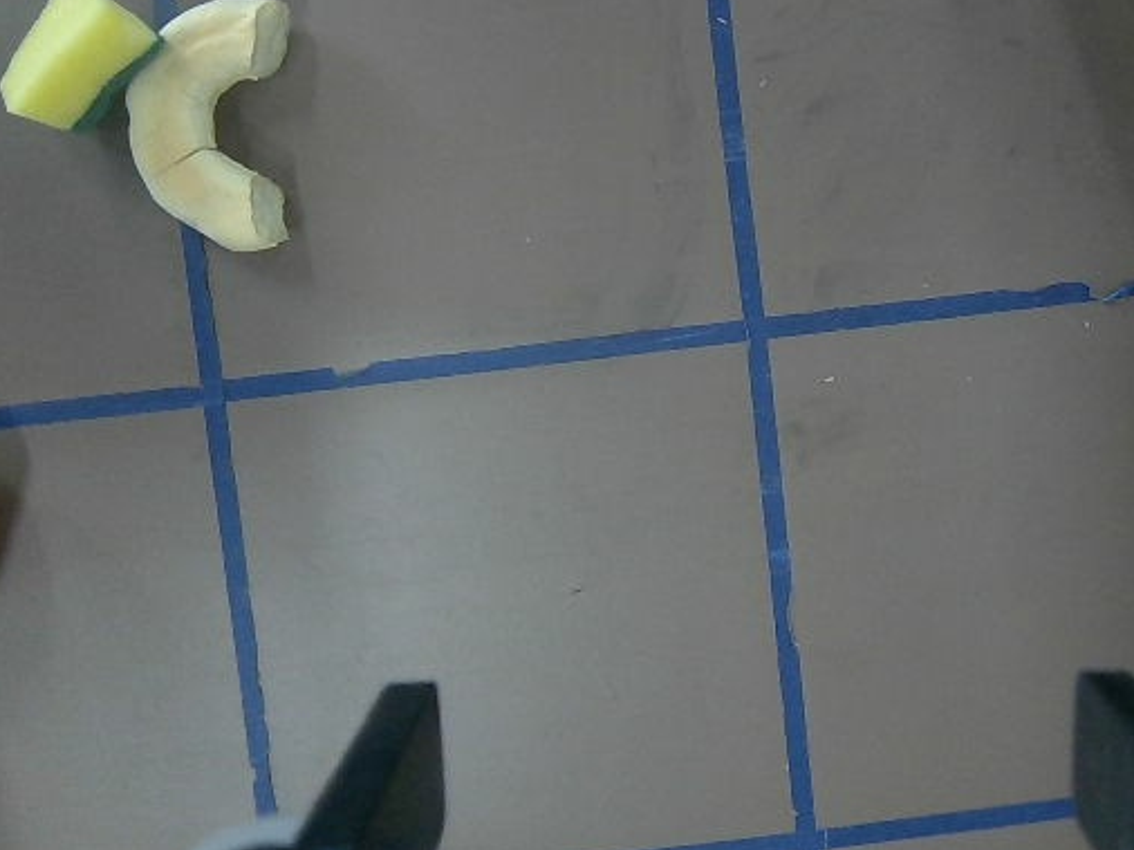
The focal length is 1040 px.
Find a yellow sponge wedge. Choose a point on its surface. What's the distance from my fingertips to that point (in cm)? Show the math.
Where the fingertips would meet: at (753, 705), depth ≈ 16.0 cm
Yellow sponge wedge: at (77, 52), depth ≈ 40.9 cm
Ahead = object depth - fingertip depth = 40.9 - 16.0 = 24.9 cm
Right of the fingertips ≈ -25.1 cm
Down from the fingertips ≈ -16.4 cm
Distance = sqrt(ahead^2 + right^2 + down^2) = sqrt(24.9^2 + (-25.1)^2 + (-16.4)^2) = 39.0 cm
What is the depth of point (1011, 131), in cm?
46.9
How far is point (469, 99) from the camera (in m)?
0.463
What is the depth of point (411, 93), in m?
0.463
